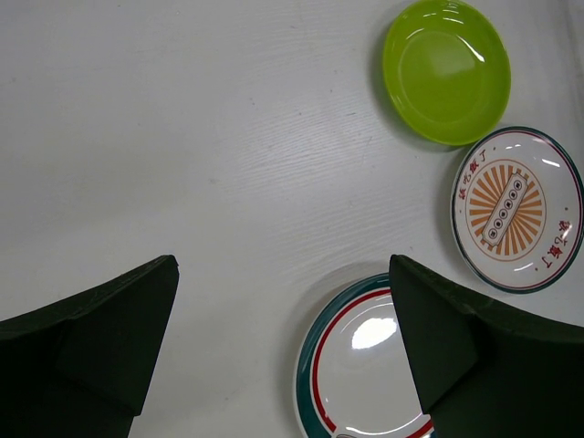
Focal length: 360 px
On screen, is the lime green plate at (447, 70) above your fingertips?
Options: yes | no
yes
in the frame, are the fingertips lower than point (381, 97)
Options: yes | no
yes
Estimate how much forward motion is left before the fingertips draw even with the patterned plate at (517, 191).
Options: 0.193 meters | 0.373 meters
0.193 meters
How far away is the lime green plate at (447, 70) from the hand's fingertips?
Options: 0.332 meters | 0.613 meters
0.332 meters
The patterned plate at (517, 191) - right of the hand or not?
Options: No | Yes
Yes
